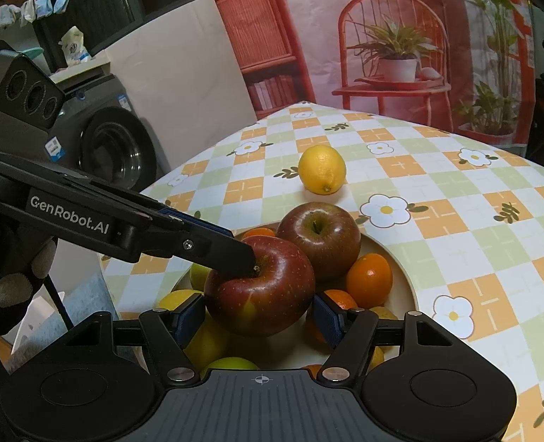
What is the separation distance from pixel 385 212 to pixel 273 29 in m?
0.725

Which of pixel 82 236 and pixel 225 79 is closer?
pixel 82 236

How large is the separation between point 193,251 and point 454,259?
0.218m

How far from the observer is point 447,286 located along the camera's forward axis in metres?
0.179

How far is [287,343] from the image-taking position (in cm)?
17.9

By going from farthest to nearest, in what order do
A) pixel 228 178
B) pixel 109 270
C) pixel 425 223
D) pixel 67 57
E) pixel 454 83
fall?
pixel 67 57, pixel 454 83, pixel 228 178, pixel 109 270, pixel 425 223

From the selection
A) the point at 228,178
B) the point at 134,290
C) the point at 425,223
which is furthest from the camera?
the point at 228,178

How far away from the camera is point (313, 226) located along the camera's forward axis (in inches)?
7.50

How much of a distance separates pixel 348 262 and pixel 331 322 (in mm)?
85

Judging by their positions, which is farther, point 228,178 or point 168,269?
point 228,178

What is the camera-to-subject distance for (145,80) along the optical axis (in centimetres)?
105.1

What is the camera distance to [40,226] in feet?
0.226

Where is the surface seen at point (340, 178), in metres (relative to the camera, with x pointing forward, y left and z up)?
(0.285, -0.077, 0.048)

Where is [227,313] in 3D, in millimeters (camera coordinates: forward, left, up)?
(122, 22, -45)

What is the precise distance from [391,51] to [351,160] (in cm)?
63.7

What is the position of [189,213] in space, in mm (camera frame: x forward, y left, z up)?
(358, 116, 12)

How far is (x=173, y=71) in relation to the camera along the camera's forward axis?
40.55 inches

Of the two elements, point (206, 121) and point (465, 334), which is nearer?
point (465, 334)

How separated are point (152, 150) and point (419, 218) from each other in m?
1.254

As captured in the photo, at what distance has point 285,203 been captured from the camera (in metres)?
0.321

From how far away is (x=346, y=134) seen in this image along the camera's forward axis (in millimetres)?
431

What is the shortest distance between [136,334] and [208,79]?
1.220 m

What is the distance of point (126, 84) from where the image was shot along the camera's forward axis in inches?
41.52
